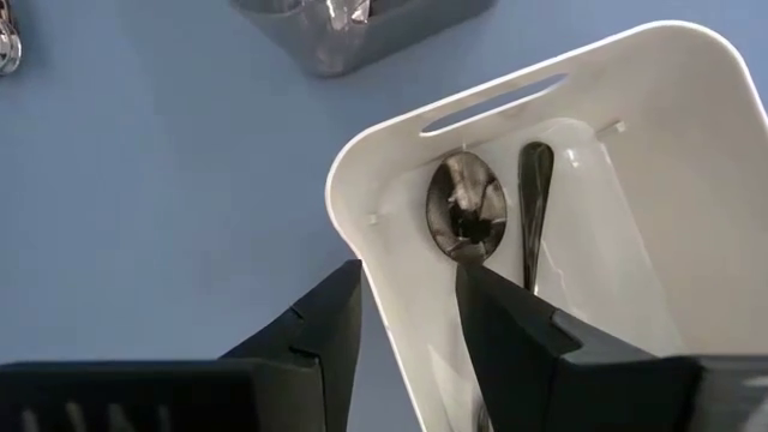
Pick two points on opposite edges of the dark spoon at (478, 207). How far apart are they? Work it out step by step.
Actual size ≈ 3.8 cm
Opposite edges: (426, 207), (507, 207)
Size in the image = 507 − 426 = 81 px
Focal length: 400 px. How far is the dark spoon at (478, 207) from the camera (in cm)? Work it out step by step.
Distance = focal length × actual size / size in the image = 400 × 3.8 / 81 = 18.8 cm
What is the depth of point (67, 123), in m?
0.223
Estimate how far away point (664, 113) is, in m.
0.149
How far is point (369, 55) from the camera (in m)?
0.199
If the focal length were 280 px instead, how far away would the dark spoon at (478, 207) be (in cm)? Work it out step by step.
Distance = focal length × actual size / size in the image = 280 × 3.8 / 81 = 13.1 cm
